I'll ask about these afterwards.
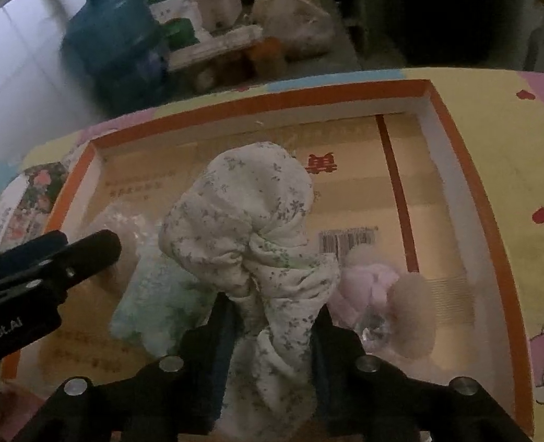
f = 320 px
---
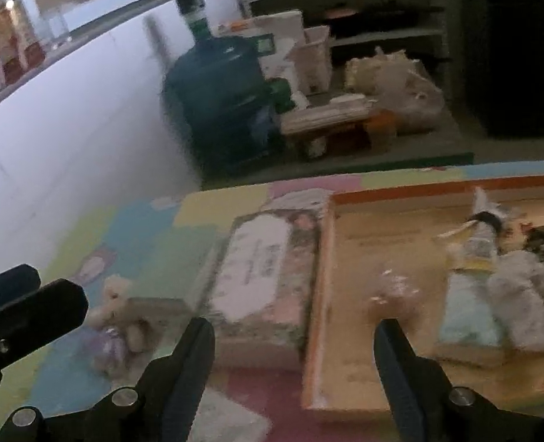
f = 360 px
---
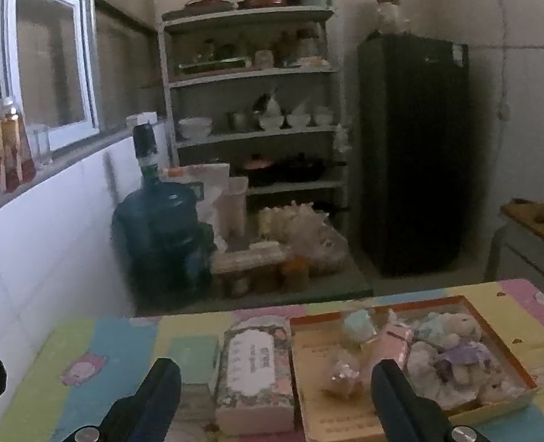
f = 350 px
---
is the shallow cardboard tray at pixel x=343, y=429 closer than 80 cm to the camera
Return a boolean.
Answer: true
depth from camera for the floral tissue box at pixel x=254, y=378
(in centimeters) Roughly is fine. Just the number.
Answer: 36
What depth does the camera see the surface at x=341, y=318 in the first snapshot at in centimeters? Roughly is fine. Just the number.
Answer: 13
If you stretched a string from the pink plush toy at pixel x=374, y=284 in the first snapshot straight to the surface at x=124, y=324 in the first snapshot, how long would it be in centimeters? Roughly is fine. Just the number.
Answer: 12
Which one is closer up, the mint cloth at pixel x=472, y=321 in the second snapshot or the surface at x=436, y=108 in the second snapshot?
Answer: mint cloth at pixel x=472, y=321 in the second snapshot
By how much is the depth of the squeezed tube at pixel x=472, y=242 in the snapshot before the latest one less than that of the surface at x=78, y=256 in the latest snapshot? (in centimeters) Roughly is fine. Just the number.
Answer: 52
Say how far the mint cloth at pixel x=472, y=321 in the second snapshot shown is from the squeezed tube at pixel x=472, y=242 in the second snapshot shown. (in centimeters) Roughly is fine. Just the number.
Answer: 7
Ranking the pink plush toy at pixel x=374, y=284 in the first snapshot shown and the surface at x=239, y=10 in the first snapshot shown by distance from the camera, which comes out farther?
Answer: surface at x=239, y=10 in the first snapshot shown
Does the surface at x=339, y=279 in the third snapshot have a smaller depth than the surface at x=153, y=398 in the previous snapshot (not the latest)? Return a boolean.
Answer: false
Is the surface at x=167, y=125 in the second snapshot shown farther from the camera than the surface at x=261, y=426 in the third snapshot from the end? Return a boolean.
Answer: true
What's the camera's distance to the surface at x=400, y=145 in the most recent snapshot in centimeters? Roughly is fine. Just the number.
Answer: 185
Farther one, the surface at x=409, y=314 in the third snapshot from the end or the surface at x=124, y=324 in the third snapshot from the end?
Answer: surface at x=124, y=324 in the third snapshot from the end
